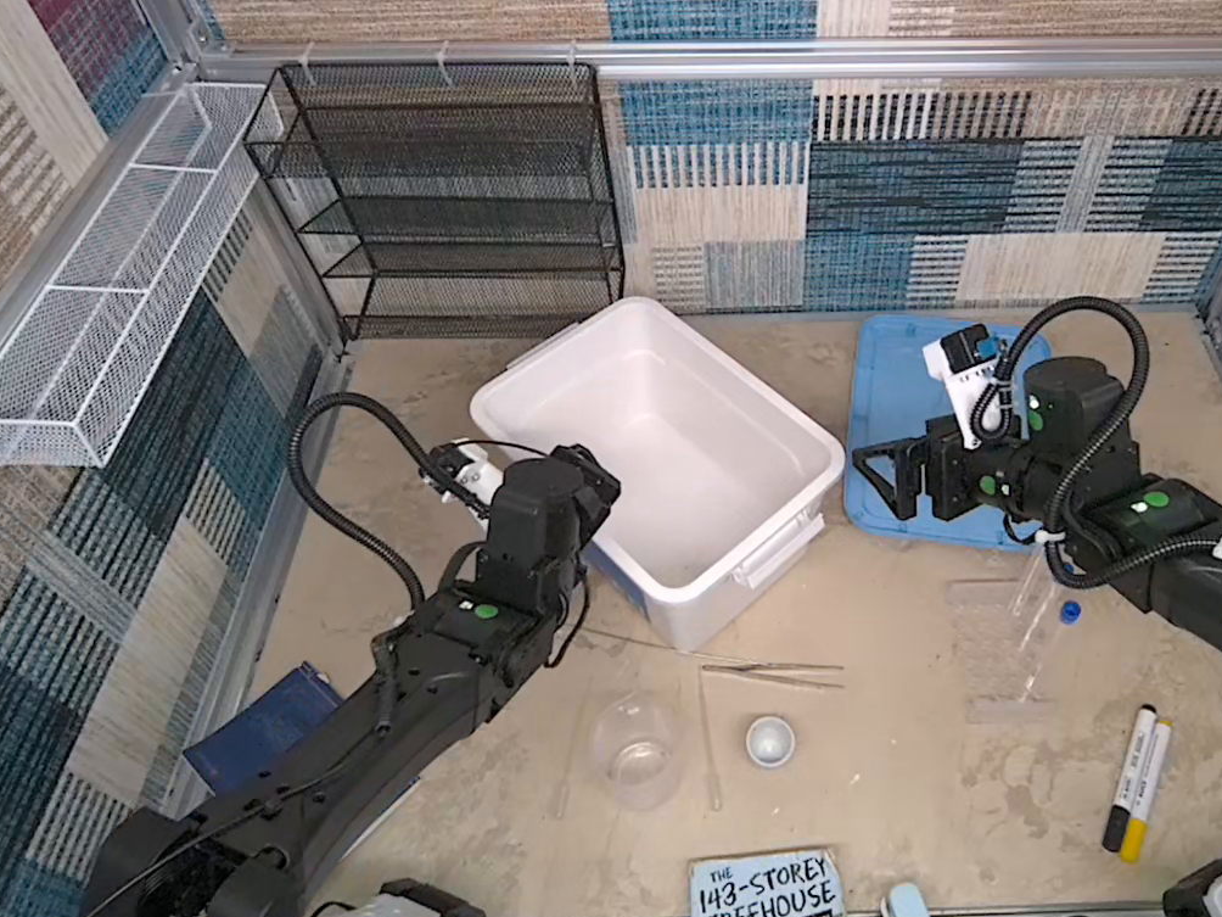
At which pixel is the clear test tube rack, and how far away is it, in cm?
(1008, 670), 90.9 cm
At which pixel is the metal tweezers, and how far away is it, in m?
(780, 671), 0.918 m
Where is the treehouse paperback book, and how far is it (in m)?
(766, 912), 0.758 m
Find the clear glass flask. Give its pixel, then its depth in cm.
(639, 748), 88.5 cm
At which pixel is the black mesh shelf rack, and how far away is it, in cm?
(394, 178), 110.6 cm
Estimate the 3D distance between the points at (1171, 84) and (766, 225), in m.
0.491
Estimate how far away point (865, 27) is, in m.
0.975
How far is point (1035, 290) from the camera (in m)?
1.271
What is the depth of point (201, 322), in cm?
97.9
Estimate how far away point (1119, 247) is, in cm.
121.7
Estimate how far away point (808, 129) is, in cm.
107.6
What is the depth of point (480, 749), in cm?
86.7
